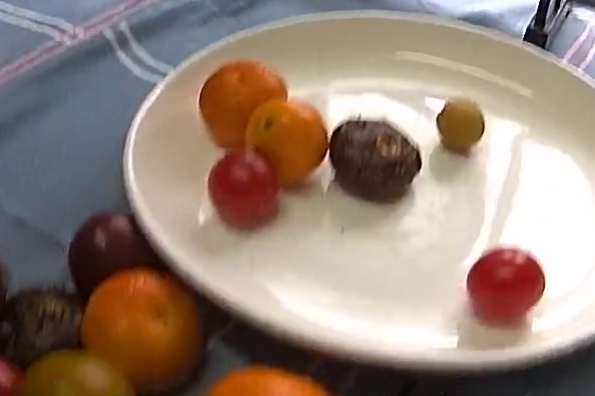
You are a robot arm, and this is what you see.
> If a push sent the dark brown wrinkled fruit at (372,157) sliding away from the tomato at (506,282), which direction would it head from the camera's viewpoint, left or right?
left
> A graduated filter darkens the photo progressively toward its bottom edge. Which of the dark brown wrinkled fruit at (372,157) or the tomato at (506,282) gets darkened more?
the tomato
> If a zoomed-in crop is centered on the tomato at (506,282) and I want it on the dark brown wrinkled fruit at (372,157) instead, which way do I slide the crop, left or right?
left
